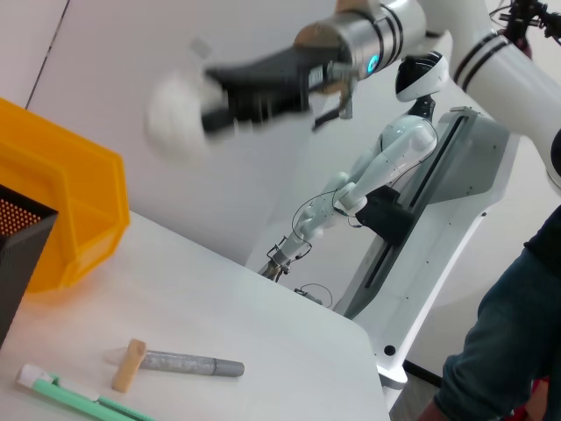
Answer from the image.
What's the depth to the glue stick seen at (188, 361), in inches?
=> That's 17.9 inches.
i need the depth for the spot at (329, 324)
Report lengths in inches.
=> 28.8 inches or so.
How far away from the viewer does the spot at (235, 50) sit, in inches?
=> Around 31.2 inches.
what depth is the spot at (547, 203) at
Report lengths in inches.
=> I'd estimate 104.7 inches.
